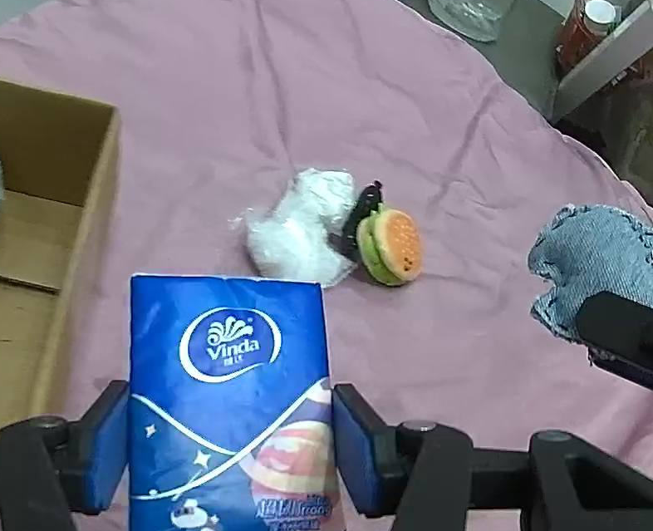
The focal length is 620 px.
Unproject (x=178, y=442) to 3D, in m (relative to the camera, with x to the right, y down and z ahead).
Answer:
(-0.031, 0.039, 0.128)

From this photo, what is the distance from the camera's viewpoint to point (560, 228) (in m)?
0.22

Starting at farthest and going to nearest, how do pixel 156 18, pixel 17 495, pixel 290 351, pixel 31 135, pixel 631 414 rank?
pixel 156 18, pixel 631 414, pixel 31 135, pixel 290 351, pixel 17 495

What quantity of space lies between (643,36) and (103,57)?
606 mm

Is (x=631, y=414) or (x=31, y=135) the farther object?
(x=631, y=414)

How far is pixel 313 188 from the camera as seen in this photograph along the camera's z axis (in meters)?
0.44

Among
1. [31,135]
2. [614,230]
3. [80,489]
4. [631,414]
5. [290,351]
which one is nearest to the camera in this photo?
[80,489]

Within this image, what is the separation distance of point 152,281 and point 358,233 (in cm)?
29.1

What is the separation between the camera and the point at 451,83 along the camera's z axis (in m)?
0.64

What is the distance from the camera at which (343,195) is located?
0.45 meters

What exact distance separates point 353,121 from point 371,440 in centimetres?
46.1

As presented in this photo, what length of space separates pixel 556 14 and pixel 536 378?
0.84 meters

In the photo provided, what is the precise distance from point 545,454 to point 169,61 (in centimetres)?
48.8

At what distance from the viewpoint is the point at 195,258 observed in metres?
0.40

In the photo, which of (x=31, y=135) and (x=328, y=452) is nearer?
(x=328, y=452)

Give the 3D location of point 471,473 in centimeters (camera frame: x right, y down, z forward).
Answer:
(2.3, 3.1, 8.9)

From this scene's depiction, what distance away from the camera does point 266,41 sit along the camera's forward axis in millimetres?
553

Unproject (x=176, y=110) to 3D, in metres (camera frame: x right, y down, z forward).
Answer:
(-0.118, -0.125, 0.475)

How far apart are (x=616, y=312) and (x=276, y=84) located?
0.41 meters

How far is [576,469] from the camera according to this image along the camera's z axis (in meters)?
0.09

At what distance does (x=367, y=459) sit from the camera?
0.11 meters

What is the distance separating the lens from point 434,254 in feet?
1.60

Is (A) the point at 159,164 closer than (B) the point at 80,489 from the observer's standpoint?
No
